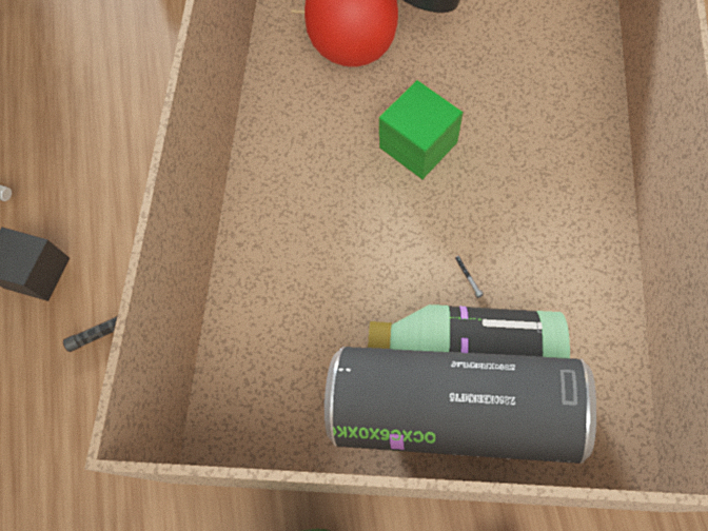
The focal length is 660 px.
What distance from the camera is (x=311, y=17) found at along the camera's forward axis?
1.504ft

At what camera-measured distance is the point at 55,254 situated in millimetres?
444

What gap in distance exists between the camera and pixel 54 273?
1.472ft

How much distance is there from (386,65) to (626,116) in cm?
18.6

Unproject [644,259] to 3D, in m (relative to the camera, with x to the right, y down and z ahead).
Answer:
(0.196, -0.004, 0.431)

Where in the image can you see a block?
[419, 129]

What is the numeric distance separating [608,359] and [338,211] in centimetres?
20.7

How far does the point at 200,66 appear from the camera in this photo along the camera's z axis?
404 mm

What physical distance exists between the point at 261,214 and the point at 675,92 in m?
0.282

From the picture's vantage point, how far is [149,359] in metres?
0.349

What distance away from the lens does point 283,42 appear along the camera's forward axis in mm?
517

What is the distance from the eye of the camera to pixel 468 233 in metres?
0.451

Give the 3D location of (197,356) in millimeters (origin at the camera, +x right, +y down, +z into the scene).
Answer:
(-100, 59, 430)

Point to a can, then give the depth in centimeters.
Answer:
(461, 404), 31.8 centimeters

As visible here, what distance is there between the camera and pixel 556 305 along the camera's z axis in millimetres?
430

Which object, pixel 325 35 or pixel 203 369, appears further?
pixel 325 35

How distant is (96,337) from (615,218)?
0.358 m

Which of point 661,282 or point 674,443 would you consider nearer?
point 674,443
